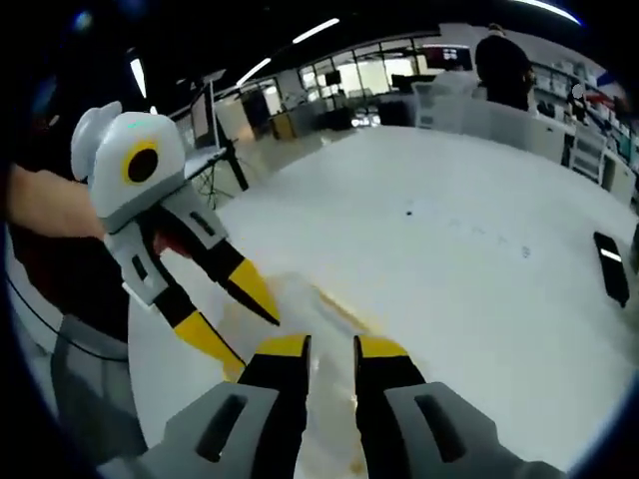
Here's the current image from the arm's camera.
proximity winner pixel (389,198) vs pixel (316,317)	pixel (316,317)
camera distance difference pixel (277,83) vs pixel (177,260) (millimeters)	3817
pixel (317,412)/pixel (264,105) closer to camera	pixel (317,412)
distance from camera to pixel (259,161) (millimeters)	3842
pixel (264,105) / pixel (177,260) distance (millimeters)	5415
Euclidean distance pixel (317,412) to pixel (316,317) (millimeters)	112
